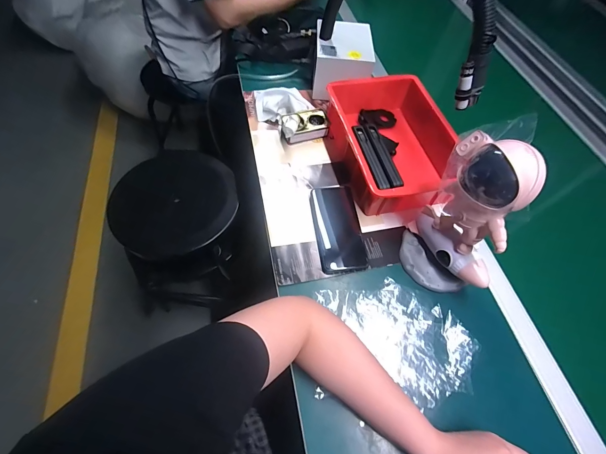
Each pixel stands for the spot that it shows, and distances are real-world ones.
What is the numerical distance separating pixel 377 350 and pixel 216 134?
0.825 metres

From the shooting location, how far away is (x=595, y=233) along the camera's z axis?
2.549ft

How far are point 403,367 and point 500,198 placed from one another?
0.857ft

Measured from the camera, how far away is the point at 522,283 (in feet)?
3.190

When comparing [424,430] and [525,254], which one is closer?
[424,430]

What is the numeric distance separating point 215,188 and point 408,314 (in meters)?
0.512

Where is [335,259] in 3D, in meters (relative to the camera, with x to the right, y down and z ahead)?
(0.054, 0.055, 0.477)

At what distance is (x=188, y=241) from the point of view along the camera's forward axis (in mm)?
679

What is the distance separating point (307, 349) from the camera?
36.1cm

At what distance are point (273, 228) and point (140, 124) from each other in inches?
52.80

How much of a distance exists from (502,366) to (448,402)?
105 mm

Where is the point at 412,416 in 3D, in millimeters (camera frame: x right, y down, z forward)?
(130, 225, 338)

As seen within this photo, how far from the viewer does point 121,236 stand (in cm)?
65.7

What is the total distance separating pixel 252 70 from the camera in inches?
27.64

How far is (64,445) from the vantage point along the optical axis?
195 mm

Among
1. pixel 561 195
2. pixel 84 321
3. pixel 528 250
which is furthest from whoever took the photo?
pixel 84 321

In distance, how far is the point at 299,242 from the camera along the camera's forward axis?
1.611 feet

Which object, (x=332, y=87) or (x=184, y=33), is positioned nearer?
(x=332, y=87)

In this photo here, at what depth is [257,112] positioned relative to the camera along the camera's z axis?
2.050 ft

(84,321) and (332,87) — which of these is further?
(84,321)

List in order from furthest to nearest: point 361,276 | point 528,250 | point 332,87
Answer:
1. point 528,250
2. point 332,87
3. point 361,276

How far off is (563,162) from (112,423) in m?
1.076

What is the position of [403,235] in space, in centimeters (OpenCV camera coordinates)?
(17.8, 1.5, 50.4)
